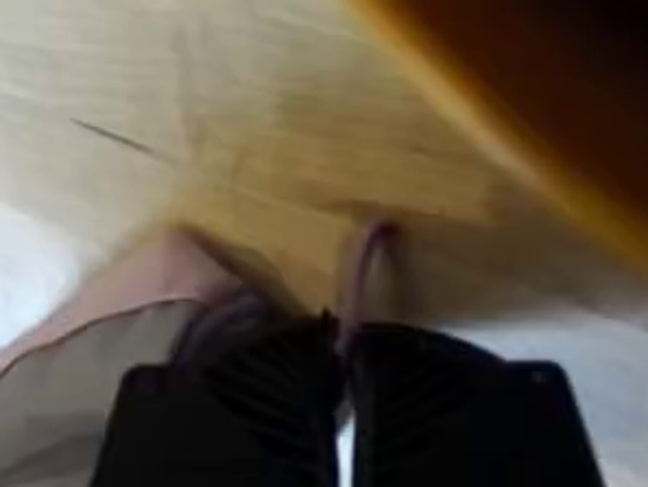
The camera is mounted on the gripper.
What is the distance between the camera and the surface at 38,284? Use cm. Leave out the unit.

30.2

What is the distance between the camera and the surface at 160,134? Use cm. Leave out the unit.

22.0

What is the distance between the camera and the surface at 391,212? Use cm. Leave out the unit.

18.9

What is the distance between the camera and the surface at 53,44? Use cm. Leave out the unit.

22.4

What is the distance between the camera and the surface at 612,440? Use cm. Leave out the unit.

19.0

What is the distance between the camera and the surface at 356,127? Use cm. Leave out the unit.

18.2

